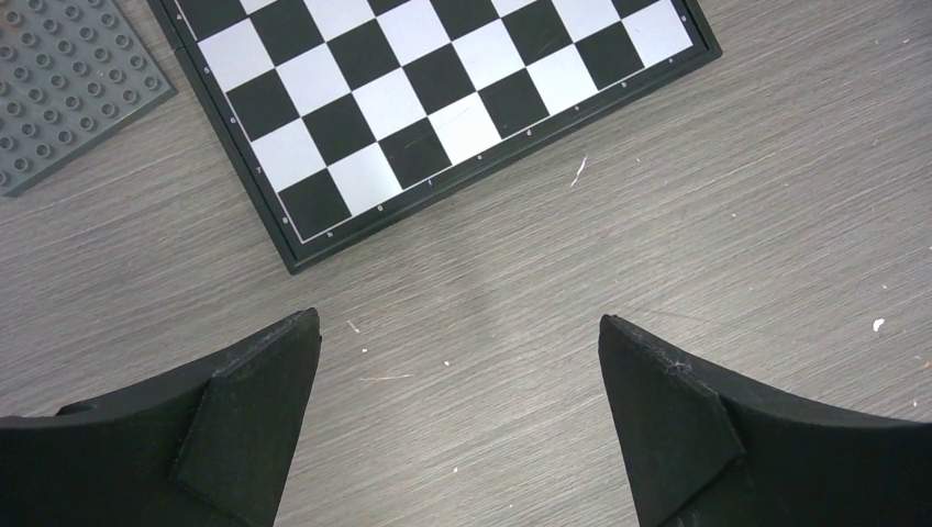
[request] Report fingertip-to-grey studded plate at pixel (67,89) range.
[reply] 324 millimeters
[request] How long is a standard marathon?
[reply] A standard marathon is about 42.2 kilometres long.
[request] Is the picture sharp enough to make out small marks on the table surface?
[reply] Yes, the image is clear enough to show small scratches and specks on the table.
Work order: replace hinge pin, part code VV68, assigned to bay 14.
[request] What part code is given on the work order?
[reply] The part code is VV68.
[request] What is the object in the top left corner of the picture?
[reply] A grey studded building-brick plate
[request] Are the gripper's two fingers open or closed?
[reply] Open, with a wide gap
